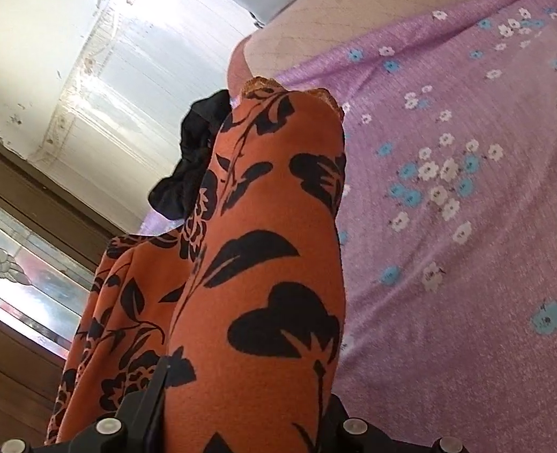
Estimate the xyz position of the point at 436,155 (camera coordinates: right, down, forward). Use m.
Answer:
(0.167, -0.079, 0.316)

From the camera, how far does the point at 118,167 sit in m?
1.163

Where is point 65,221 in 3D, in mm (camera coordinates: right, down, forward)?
(-826, -46, 1100)

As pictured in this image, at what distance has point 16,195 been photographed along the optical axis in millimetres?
977

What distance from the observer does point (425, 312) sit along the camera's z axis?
21.5 cm

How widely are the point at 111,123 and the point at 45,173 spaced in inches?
15.24

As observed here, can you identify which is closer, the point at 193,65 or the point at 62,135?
the point at 193,65

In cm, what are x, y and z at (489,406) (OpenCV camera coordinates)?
(12.3, 9.0, 13.6)

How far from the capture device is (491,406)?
0.135 meters

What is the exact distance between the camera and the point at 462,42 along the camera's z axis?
385mm

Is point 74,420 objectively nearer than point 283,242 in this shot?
No

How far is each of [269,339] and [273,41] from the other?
640 millimetres

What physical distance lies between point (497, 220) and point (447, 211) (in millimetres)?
52

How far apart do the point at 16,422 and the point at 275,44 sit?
4.094 ft

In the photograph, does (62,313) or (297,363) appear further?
(62,313)

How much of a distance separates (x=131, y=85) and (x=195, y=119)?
1.156 feet

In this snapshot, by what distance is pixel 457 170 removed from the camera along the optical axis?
0.934 ft

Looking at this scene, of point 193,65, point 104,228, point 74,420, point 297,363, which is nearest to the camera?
point 297,363

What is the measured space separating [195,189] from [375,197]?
0.401 meters

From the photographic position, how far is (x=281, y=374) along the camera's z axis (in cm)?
6.9

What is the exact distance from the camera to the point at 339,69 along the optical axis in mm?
515

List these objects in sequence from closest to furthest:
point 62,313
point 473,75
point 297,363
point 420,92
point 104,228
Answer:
point 297,363 → point 473,75 → point 420,92 → point 62,313 → point 104,228

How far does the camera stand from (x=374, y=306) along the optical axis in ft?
0.835
